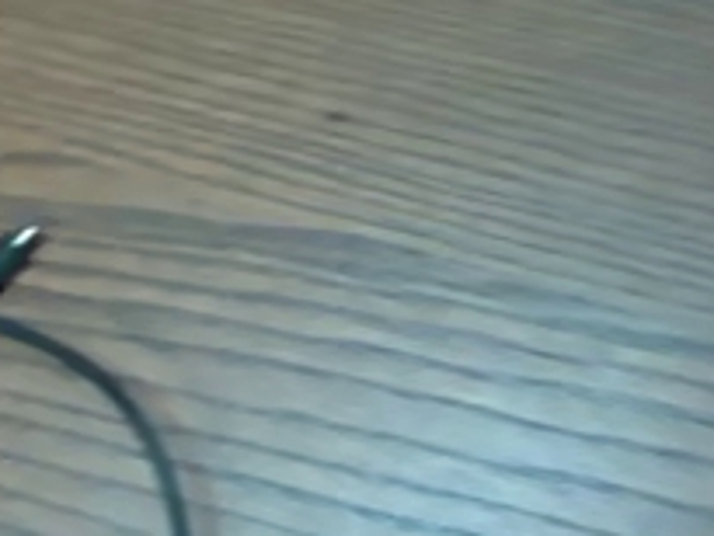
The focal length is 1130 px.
How far does the camera sit from the spot at (308, 468)? (in cm)
27.6 centimetres
Could you estimate how far the spot at (569, 447) is from the camera? (in cm)
27.3 centimetres
What depth would a depth sensor at the camera report for the spot at (179, 182)? (in cm)
30.3 centimetres
the depth at the spot at (579, 116)? (in cm)
29.9 centimetres
How far is the spot at (541, 363) from where the picture was taken? (in cm)
28.0 centimetres
The spot at (524, 349) is how far from the camera? (in cm)
28.1 centimetres
The spot at (708, 370) — depth? (in cm)
27.6 centimetres
